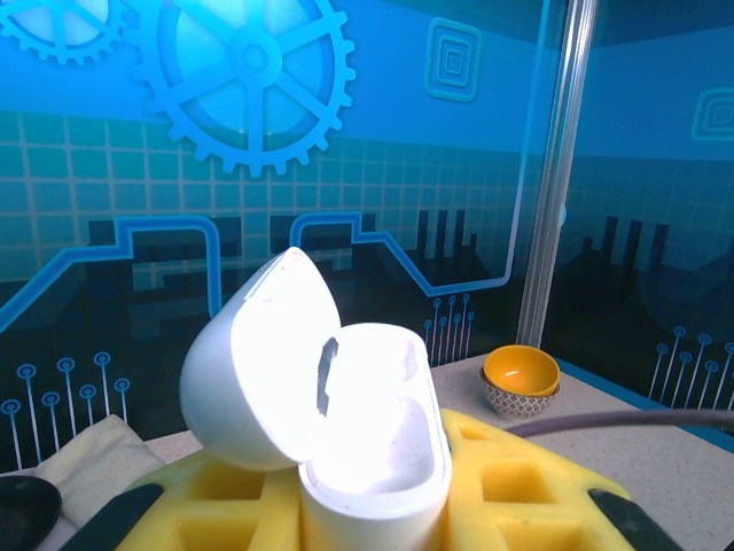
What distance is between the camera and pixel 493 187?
0.831m

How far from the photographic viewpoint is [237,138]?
0.564 meters

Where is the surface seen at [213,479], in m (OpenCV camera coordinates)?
(-0.024, 0.032, 0.069)

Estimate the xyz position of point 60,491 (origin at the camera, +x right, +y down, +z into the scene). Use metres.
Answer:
(-0.323, 0.229, 0.466)

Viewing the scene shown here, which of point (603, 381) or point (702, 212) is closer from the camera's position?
point (702, 212)

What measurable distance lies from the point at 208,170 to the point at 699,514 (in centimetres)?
71.3

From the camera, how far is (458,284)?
840mm

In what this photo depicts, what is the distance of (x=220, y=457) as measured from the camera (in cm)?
6.0

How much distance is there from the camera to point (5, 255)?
0.463 metres

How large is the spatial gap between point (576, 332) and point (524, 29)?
58.1 cm

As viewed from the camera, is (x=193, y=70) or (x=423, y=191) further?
(x=423, y=191)

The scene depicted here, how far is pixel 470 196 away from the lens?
0.806 meters

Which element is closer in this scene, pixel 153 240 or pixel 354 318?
pixel 153 240

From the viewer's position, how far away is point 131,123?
497mm

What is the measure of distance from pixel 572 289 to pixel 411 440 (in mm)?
919

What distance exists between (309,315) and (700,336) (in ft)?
2.758

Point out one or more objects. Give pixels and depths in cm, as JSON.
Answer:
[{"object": "white charging case", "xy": [369, 442], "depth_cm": 7.1}]

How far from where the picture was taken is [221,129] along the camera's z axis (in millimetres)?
552
